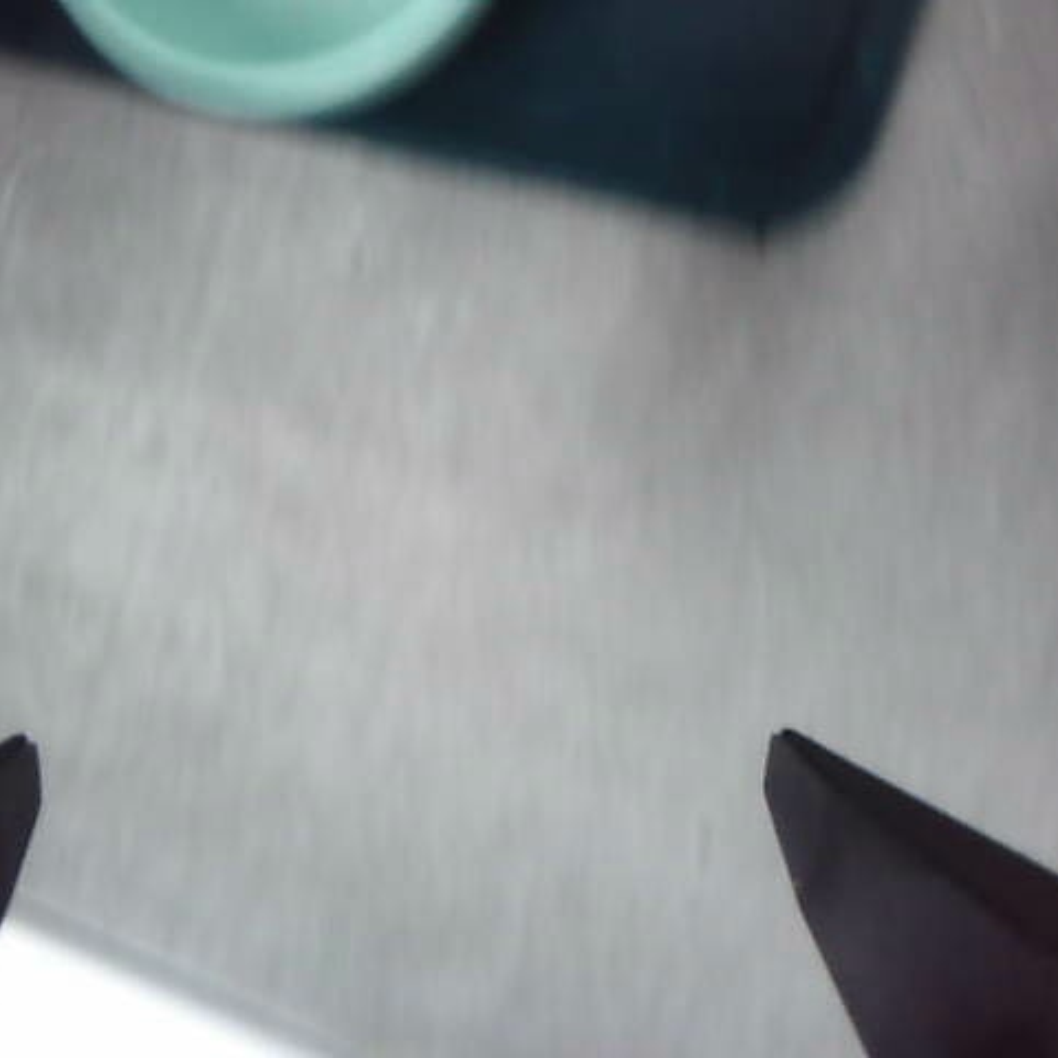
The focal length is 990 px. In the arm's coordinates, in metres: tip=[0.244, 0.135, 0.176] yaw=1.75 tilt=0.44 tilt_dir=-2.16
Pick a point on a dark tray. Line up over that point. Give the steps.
Dark tray: at (717, 109)
Spot straight below the gripper: (584, 601)
Gap right in the picture: about 0.028 m
Gap up in the picture: about 0.123 m
Picture right, in the arm's axes = (cos(yaw), sin(yaw)) = (cos(1.75), sin(1.75)) = (-0.178, 0.984)
Picture up, in the arm's axes = (-sin(yaw), cos(yaw)) = (-0.984, -0.178)
Move = gap right * picture right + gap up * picture up = 0.028 * (-0.178, 0.984) + 0.123 * (-0.984, -0.178) = (-0.126, 0.006) m
Target = tip + move = (0.244, 0.135) + (-0.126, 0.006) = (0.118, 0.141) m
Distance to move = sqrt((-0.126)^2 + 0.006^2) = 0.126 m
Lined up already (within 0.02 m)? 0.126 >= 0.02, so no
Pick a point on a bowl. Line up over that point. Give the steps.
Bowl: at (265, 60)
Spot straight below the gripper: (584, 601)
Gap right in the picture: about -0.068 m
Gap up in the picture: about 0.127 m
Picture right, in the arm's axes = (cos(yaw), sin(yaw)) = (cos(1.75), sin(1.75)) = (-0.178, 0.984)
Picture up, in the arm's axes = (-sin(yaw), cos(yaw)) = (-0.984, -0.178)
Move = gap right * picture right + gap up * picture up = -0.068 * (-0.178, 0.984) + 0.127 * (-0.984, -0.178) = (-0.113, -0.090) m
Target = tip + move = (0.244, 0.135) + (-0.113, -0.090) = (0.131, 0.045) m
Distance to move = sqrt((-0.113)^2 + (-0.090)^2) = 0.144 m
Lined up already (within 0.02 m)? 0.144 >= 0.02, so no
